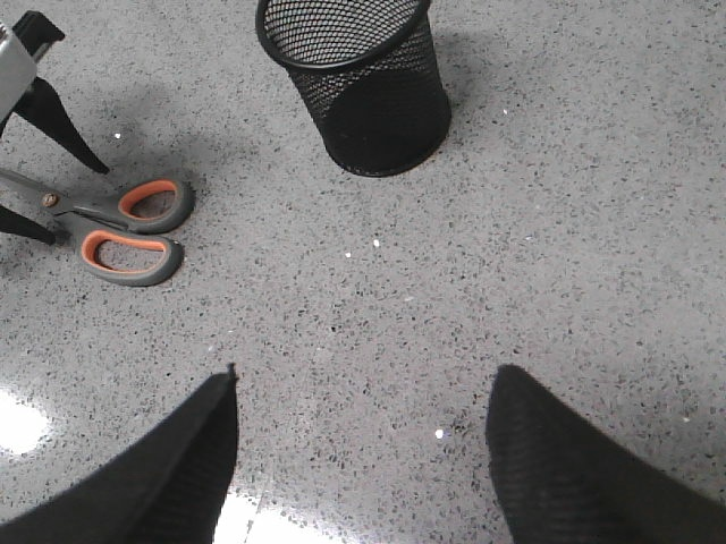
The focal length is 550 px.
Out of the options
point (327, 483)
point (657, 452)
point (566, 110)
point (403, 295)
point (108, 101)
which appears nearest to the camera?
point (657, 452)

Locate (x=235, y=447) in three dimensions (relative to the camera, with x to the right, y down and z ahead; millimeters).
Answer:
(-25, 36, 107)

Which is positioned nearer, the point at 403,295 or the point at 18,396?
the point at 403,295

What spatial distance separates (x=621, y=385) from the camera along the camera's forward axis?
0.254m

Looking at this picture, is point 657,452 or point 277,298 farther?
point 277,298

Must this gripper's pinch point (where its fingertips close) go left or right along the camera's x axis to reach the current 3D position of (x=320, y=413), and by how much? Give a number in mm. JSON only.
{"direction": "left", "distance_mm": 25}

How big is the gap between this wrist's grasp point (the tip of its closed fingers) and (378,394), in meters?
0.168

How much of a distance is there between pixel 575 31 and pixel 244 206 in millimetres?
234

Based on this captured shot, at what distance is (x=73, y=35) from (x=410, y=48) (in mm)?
360

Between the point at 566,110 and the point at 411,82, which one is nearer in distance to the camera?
the point at 411,82

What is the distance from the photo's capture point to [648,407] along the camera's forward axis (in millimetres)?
248

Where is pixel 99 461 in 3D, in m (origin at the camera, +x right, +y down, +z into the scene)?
(-0.146, 0.110, 0.306)

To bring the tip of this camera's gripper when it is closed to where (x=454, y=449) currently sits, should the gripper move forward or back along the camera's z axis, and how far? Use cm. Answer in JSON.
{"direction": "forward", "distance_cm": 14.4}

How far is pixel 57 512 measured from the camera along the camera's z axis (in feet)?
0.221

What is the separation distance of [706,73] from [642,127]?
0.160ft

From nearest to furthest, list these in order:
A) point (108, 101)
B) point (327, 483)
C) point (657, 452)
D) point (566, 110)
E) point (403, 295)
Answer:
1. point (657, 452)
2. point (327, 483)
3. point (403, 295)
4. point (566, 110)
5. point (108, 101)

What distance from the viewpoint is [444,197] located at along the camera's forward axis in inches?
12.60

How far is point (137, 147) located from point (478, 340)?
28.0 cm

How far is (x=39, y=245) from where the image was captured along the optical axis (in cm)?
38.7

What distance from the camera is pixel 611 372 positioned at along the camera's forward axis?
0.258 m

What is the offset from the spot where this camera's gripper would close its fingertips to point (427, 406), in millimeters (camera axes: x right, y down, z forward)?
(29, 40, 156)

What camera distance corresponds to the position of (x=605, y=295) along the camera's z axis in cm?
27.4

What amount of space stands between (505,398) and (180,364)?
0.255 m

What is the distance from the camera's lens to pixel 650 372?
25.4 cm

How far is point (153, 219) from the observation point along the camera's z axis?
358mm

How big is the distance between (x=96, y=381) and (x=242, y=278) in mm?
103

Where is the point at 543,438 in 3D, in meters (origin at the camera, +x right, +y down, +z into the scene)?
(0.027, 0.027, 0.086)
